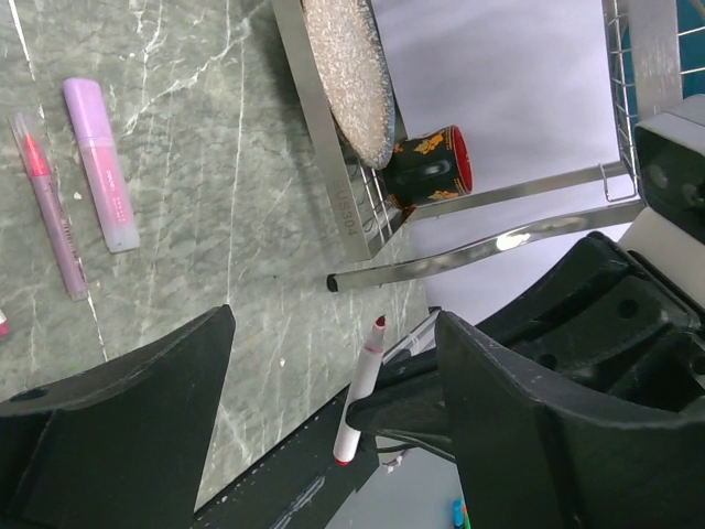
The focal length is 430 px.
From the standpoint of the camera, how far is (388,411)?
17.2cm

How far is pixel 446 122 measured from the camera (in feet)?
2.576

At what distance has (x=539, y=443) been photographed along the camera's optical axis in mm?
66

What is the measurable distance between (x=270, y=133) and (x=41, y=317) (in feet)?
0.966

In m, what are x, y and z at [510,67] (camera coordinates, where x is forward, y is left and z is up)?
(0.719, -0.268, 0.335)

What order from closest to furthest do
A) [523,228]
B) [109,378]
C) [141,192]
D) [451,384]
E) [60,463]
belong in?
[60,463] < [109,378] < [451,384] < [141,192] < [523,228]

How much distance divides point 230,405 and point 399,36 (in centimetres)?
71.4

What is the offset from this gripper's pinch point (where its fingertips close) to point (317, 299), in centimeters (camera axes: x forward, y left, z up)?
(36.8, 3.4, -2.0)

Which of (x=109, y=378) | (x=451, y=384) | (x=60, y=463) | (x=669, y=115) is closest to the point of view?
(x=60, y=463)

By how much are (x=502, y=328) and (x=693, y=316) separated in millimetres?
62

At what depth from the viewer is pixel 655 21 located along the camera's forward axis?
32.6 cm

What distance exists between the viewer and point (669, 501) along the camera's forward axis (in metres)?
0.044

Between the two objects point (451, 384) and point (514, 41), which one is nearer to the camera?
point (451, 384)

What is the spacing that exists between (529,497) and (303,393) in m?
0.421

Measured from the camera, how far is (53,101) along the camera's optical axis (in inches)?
11.20

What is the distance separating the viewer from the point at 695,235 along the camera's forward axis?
155 millimetres

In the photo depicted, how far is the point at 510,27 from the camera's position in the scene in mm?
705

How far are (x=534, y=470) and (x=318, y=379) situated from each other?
447mm

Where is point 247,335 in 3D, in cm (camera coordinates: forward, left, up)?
(41.1, 9.9, -6.5)

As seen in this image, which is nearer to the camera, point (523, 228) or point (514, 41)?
point (523, 228)

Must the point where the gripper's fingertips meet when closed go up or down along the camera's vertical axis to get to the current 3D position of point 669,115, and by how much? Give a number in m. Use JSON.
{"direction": "up", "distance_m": 0.071}

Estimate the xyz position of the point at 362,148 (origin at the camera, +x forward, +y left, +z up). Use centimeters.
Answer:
(56.5, -1.6, 15.6)

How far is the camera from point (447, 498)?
792 millimetres

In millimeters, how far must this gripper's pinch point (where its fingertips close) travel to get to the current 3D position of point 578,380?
89

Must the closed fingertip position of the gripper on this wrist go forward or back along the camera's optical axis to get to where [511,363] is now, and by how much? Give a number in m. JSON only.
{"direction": "back", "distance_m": 0.054}

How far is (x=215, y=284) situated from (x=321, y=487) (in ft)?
0.845
